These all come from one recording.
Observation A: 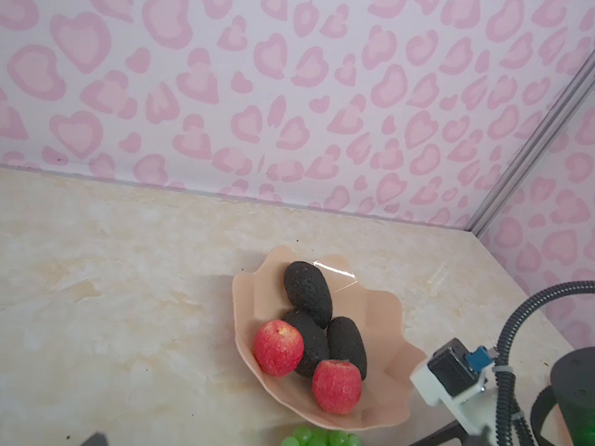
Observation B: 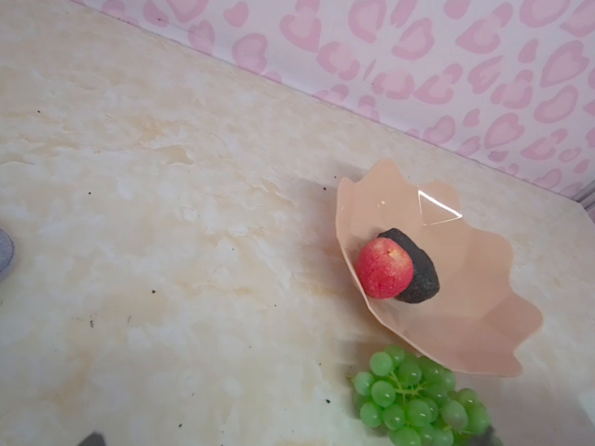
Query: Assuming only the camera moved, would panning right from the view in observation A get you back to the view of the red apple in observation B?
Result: no
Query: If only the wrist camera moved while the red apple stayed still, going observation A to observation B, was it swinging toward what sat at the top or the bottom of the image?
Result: the bottom
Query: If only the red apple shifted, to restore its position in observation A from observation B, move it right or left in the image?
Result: left
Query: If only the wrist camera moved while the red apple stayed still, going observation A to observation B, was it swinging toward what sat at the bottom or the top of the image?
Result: the bottom
